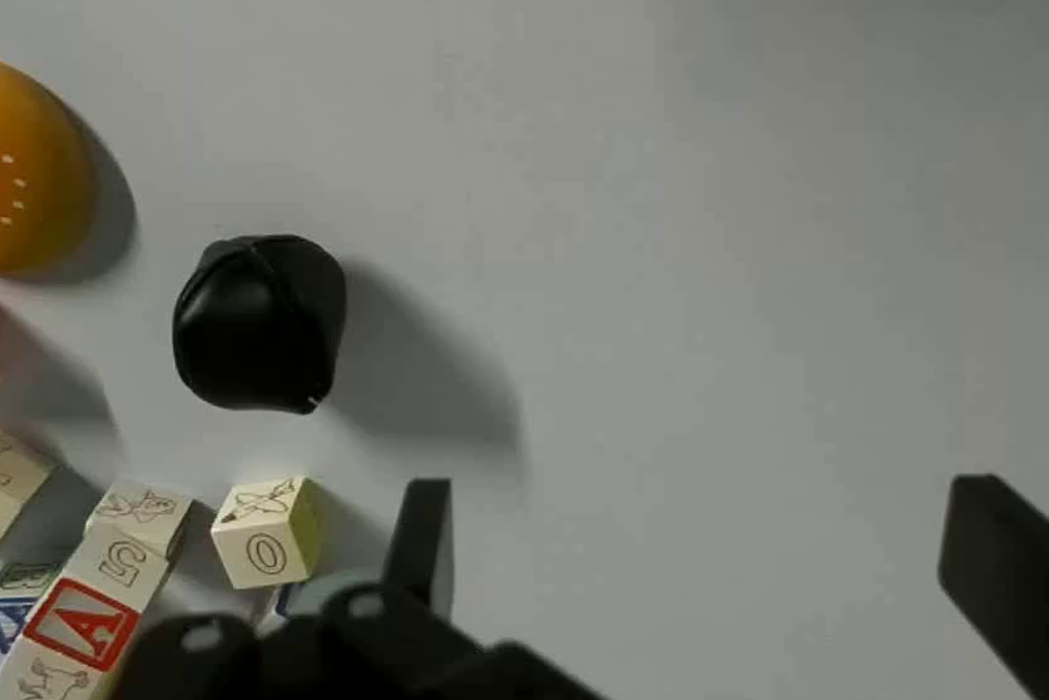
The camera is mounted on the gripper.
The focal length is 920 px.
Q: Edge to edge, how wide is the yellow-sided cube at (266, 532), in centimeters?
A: 3.9 centimeters.
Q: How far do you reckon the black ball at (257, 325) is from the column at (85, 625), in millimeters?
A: 151 millimeters.
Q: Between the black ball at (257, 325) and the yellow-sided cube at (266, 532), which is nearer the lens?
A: The black ball.
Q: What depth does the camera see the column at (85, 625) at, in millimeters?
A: 347 millimeters.
